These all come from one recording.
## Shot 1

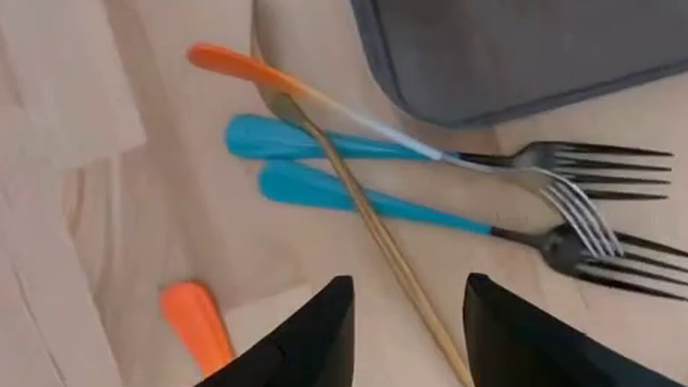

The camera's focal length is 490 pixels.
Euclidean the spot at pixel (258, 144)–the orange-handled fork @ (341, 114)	3.6cm.
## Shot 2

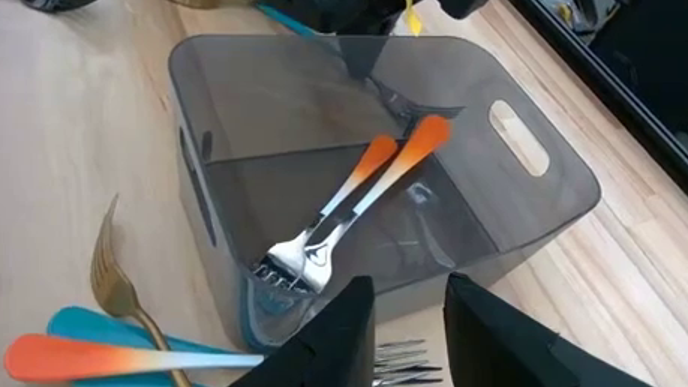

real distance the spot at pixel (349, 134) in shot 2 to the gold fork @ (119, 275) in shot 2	17.6cm.
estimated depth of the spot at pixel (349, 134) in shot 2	33.8cm.
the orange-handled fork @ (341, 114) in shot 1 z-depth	20.5cm.
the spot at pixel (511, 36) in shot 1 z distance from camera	19.8cm.
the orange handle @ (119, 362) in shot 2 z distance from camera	19.8cm.
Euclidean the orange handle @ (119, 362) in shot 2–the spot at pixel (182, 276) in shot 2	5.3cm.
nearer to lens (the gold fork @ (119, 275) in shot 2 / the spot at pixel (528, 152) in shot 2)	The gold fork @ (119, 275) in shot 2.
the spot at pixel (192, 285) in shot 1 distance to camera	20.9cm.
